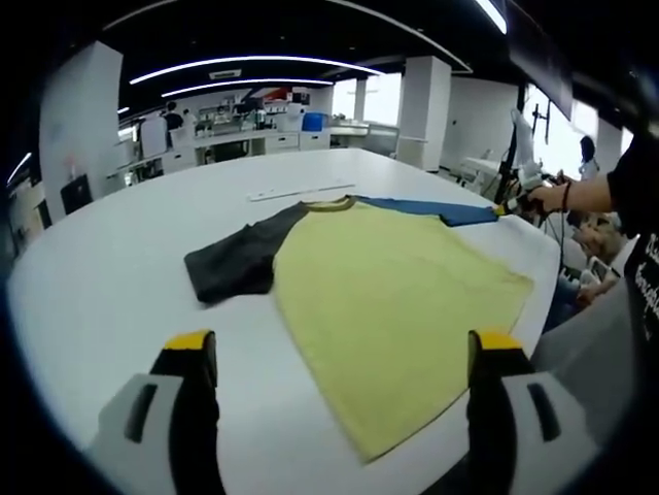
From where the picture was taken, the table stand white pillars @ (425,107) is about 356 cm away.
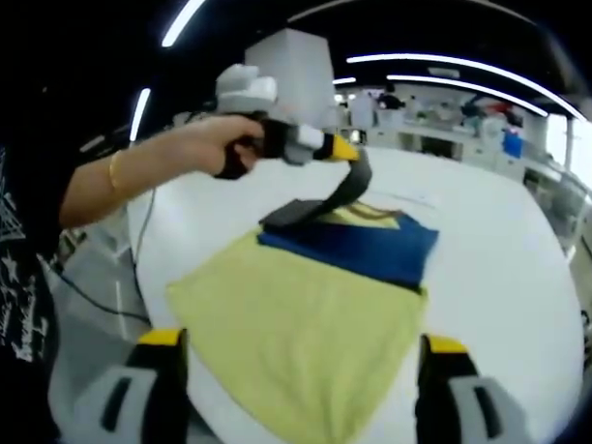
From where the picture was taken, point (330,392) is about 14 cm away.
